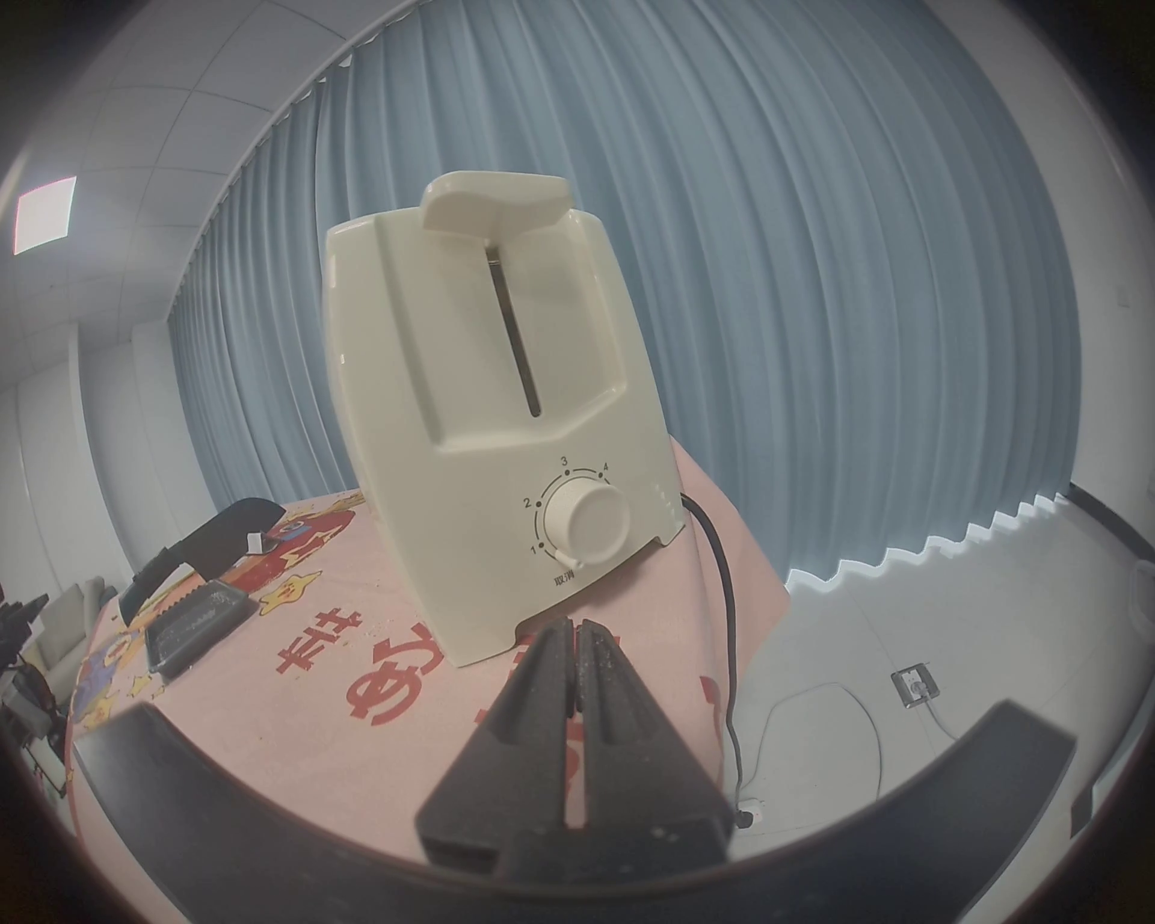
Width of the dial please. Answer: 31 millimeters
